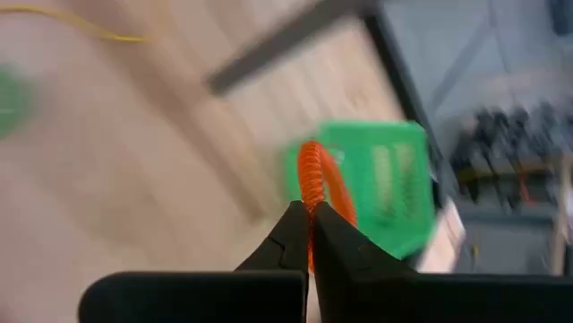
Q1. which one closer to camera, the point at (571, 78) or the point at (181, 35)?
A: the point at (571, 78) B: the point at (181, 35)
A1. B

Q2. which one closer to camera, the point at (290, 48) or the point at (461, 84)?
A: the point at (290, 48) B: the point at (461, 84)
A2. A

Q3. What's the camera's distance to the point at (49, 62)?
A: 6.0 inches B: 2.7 inches C: 4.0 inches
A3. A

Q4. How much deeper does the point at (496, 48) sit in the image than the point at (162, 84)?
A: 84.8 inches B: 38.9 inches C: 57.5 inches D: 125.1 inches
A4. D

Q5. What distance is there between the point at (49, 62) and the point at (181, 35)?
A: 1.5 inches B: 3.1 inches
A5. B

